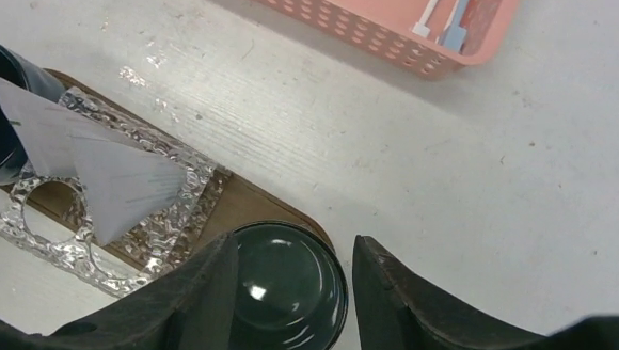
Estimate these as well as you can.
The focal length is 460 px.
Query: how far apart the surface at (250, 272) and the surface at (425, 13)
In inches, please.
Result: 10.2 in.
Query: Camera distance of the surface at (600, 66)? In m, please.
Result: 0.403 m.
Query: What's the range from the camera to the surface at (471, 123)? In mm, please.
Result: 394 mm.
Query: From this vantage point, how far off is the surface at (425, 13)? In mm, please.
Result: 389 mm.
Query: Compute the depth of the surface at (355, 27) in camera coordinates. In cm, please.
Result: 34.4 cm.
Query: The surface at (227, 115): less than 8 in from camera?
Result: No.
